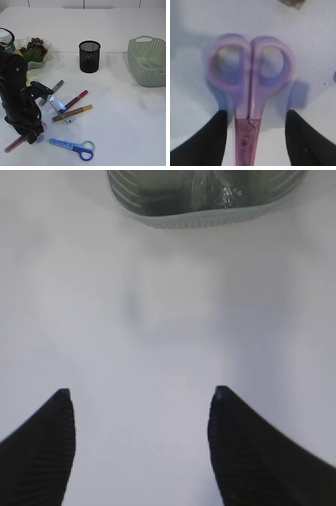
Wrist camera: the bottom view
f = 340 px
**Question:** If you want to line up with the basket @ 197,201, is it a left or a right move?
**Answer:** Right.

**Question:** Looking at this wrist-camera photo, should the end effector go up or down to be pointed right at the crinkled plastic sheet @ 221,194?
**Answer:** Up.

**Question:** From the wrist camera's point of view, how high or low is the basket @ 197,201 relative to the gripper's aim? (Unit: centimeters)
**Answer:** Up by 4.3 centimetres.

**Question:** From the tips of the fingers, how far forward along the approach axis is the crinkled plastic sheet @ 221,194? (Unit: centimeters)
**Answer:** Around 25.4 centimetres.

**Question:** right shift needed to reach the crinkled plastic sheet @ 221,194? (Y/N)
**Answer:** Y.

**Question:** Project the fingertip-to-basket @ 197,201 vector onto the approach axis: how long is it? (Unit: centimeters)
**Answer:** Around 25.8 centimetres.

